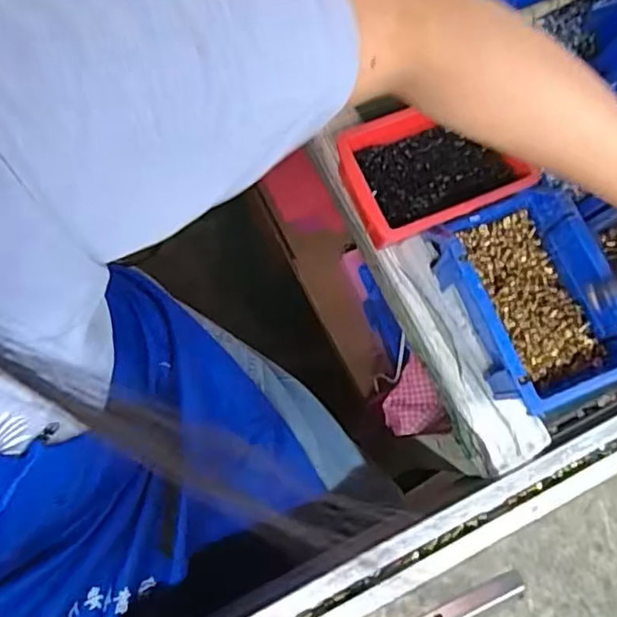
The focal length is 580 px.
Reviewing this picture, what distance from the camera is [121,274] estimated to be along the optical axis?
537 millimetres

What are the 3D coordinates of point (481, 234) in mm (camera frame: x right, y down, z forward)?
(142, -61, 479)

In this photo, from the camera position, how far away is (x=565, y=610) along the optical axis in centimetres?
47.3

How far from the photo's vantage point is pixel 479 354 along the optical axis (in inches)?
19.12

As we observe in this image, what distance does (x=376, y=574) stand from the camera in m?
0.473

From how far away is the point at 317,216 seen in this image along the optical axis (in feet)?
3.013

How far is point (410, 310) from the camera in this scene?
49.9cm

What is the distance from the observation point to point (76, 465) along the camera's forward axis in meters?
0.547

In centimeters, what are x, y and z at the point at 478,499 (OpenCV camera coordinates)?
(13.7, 15.3, 48.5)

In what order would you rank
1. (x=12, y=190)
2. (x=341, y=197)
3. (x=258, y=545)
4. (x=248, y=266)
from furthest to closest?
(x=248, y=266), (x=258, y=545), (x=341, y=197), (x=12, y=190)

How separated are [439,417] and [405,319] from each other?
16.6cm

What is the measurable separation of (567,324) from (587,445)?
0.110 meters

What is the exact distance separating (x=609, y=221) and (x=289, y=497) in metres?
0.388

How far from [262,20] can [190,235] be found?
2.954 feet

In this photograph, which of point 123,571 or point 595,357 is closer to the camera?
point 595,357

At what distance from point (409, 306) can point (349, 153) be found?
13.9cm

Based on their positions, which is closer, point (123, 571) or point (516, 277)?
point (516, 277)

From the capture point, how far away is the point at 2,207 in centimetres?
17.9

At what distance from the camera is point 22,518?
1.753 feet

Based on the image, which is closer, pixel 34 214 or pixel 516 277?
pixel 34 214

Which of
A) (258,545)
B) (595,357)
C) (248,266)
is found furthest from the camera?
(248,266)

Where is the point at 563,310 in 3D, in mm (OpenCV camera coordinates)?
(202, 1, 471)

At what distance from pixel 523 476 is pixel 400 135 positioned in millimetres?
302
